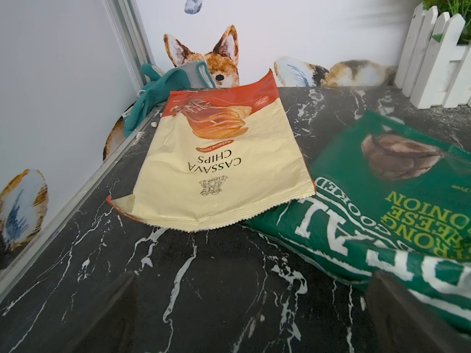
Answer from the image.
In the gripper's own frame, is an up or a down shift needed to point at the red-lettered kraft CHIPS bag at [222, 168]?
down
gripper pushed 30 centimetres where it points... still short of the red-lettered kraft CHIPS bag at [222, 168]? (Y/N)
N
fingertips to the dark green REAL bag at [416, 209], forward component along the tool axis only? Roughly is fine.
~9 centimetres
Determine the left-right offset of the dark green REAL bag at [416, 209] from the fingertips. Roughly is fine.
right 13 centimetres
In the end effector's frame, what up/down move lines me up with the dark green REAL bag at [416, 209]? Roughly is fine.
down 4 centimetres
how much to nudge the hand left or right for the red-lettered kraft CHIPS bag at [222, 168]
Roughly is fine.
left 4 centimetres
